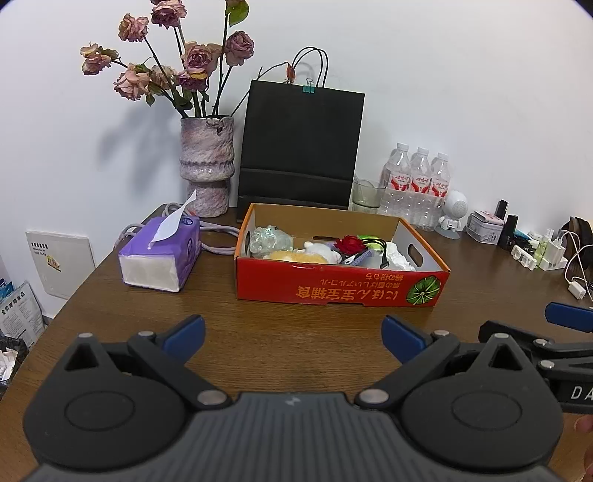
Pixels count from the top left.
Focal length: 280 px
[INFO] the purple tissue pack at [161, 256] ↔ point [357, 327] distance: 29.8 centimeters
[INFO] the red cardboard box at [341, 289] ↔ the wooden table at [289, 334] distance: 10.1 centimeters
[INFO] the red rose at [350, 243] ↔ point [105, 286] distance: 44.3 centimeters
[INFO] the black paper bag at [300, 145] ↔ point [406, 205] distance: 33.5 centimeters
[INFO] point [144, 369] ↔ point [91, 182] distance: 92.1 centimeters
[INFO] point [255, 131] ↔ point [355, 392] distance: 53.1 centimeters
